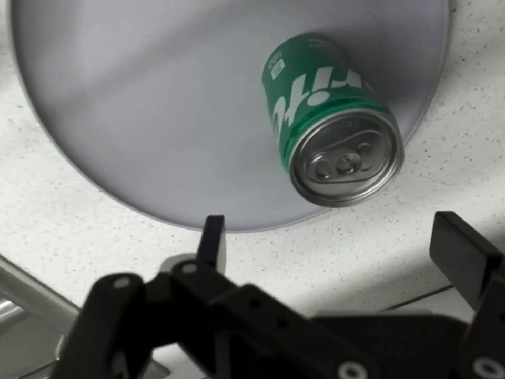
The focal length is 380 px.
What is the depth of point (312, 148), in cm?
17.1
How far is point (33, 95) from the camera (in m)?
0.241
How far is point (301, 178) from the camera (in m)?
0.182
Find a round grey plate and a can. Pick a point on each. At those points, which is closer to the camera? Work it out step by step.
Round grey plate: pixel (141, 69), depth ≈ 24.9 cm
Can: pixel (333, 124), depth ≈ 16.5 cm
Compare the depths: 16.5 < 24.9
Answer: can
